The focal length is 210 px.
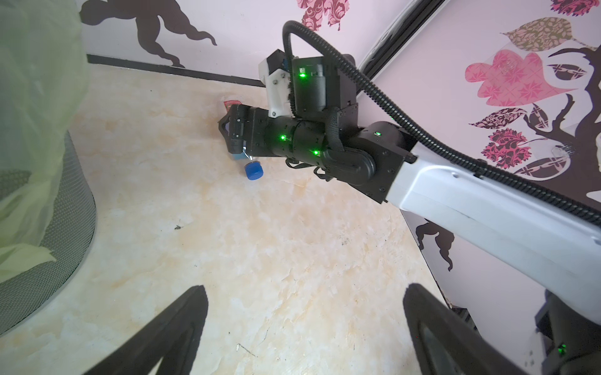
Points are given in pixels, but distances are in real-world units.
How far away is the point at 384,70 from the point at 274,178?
526 mm

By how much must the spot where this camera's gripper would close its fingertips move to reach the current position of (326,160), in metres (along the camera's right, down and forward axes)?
(0.027, -0.071, 0.147)

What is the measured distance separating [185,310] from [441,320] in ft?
0.307

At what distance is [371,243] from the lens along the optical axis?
51.3 centimetres

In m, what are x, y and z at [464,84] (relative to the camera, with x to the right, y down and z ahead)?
(0.410, -0.224, 0.533)

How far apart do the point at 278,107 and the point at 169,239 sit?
0.788 ft

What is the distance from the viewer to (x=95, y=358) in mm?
224

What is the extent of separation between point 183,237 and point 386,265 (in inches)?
17.40

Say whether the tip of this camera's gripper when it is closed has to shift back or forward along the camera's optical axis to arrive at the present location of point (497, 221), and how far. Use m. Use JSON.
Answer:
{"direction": "forward", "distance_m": 0.082}

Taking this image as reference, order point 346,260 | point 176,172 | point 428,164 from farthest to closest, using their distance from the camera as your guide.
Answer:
point 346,260, point 176,172, point 428,164

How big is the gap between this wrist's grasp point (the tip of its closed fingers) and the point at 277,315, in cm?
29.0

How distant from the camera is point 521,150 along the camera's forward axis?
0.471 m

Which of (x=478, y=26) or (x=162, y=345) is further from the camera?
(x=478, y=26)

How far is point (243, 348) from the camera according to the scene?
0.968ft

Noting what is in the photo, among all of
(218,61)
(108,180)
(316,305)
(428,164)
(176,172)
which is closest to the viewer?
(428,164)

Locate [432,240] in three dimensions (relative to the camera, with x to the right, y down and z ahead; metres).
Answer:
(0.394, 0.178, 0.645)

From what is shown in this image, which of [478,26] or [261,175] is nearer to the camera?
[261,175]

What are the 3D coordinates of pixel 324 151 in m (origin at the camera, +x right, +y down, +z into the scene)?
(0.024, -0.030, 0.245)

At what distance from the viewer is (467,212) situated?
0.187m

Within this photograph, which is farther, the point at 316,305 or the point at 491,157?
the point at 491,157

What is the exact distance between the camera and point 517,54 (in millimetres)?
457

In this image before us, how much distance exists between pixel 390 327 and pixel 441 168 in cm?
39.3

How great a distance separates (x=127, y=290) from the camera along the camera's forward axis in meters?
0.259

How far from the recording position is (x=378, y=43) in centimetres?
66.0

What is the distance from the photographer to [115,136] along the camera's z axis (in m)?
0.322

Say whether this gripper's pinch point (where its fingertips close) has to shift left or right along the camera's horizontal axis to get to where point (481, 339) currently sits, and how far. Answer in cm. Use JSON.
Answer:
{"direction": "right", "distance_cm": 5.4}

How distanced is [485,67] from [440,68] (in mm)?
99
